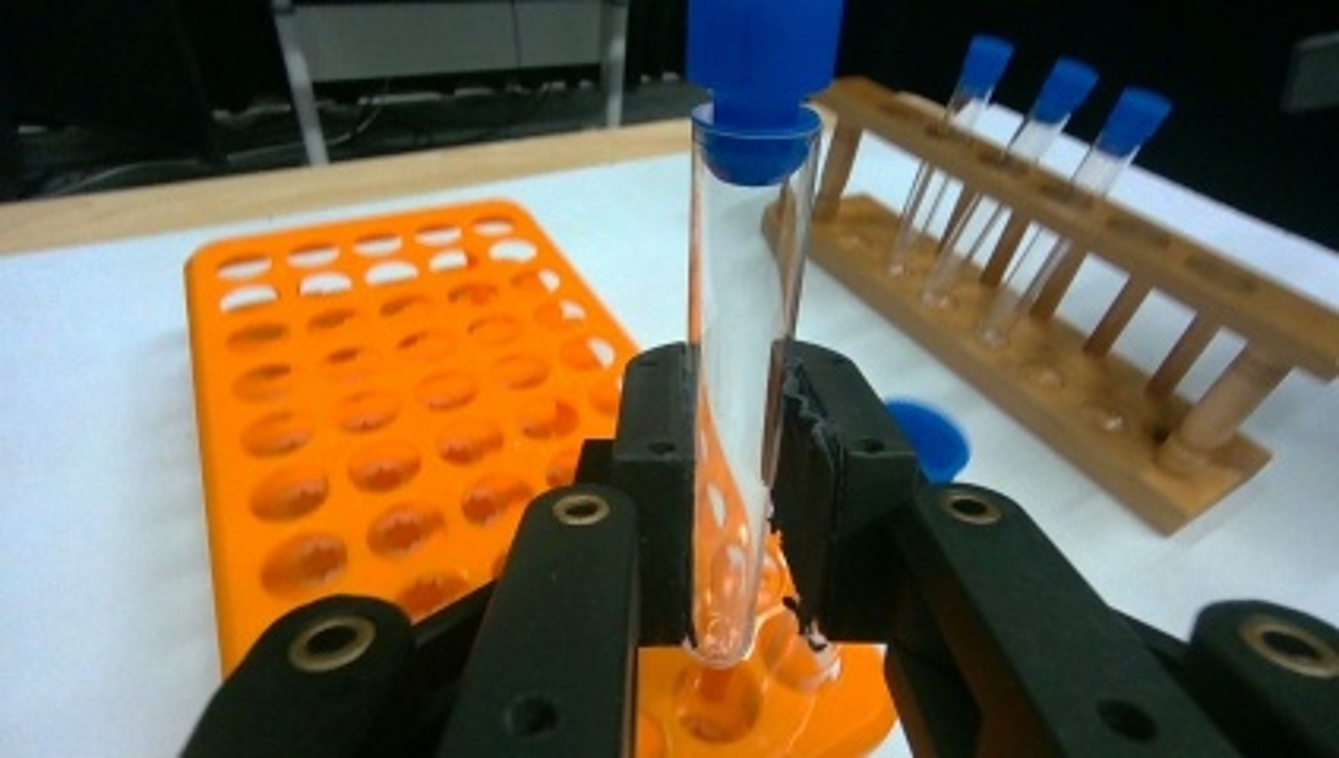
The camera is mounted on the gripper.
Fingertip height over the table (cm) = 11.0
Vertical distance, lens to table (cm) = 18.9
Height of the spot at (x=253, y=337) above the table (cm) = 4.6
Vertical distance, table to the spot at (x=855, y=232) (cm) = 1.5
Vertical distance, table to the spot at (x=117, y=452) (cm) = 0.0
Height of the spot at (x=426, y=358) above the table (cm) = 4.7
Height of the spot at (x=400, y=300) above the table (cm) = 4.7
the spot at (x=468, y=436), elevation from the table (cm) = 4.7
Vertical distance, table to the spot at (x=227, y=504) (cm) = 4.8
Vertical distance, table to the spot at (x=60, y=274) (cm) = 0.0
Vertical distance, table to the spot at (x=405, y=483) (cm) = 4.7
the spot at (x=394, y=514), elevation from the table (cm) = 4.7
